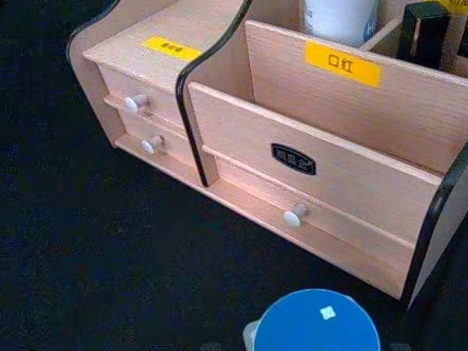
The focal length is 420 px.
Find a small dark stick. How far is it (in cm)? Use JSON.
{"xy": [423, 28], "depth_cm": 21.7}
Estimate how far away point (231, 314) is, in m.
0.248
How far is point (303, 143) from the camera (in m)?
0.218
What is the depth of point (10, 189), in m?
0.333
